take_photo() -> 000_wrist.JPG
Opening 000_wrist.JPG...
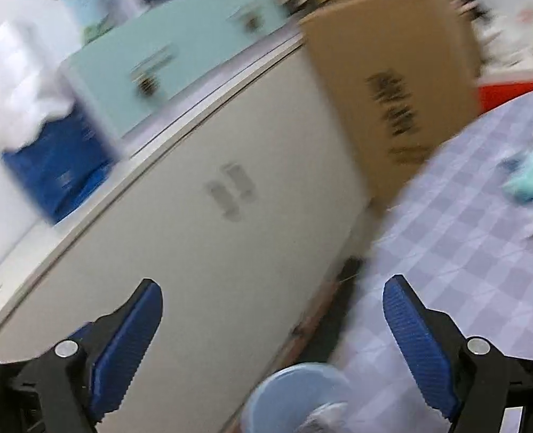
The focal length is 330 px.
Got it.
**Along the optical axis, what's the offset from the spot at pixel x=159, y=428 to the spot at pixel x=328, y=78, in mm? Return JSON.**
{"estimate_mm": 278}

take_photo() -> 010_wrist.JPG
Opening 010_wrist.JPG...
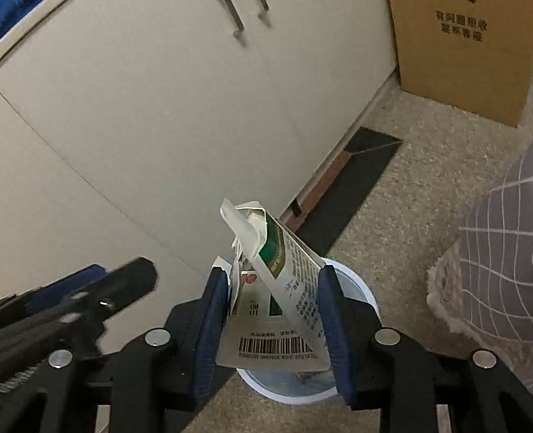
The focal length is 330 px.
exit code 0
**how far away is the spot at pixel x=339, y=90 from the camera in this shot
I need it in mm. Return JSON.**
{"estimate_mm": 809}

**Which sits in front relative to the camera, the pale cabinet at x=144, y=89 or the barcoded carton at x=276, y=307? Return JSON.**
{"estimate": "barcoded carton"}

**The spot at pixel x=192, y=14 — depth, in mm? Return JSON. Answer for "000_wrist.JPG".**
{"estimate_mm": 772}

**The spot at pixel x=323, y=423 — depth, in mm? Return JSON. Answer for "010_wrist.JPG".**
{"estimate_mm": 621}

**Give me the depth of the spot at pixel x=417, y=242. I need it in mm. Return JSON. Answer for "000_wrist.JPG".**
{"estimate_mm": 250}

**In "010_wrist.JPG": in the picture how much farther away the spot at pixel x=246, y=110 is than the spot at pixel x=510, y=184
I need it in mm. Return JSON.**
{"estimate_mm": 393}

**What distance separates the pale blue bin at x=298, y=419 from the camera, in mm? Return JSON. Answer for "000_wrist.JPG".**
{"estimate_mm": 762}

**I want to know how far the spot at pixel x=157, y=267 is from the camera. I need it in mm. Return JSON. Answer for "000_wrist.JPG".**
{"estimate_mm": 689}

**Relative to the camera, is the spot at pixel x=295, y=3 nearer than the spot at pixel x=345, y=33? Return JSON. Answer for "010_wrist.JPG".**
{"estimate": true}

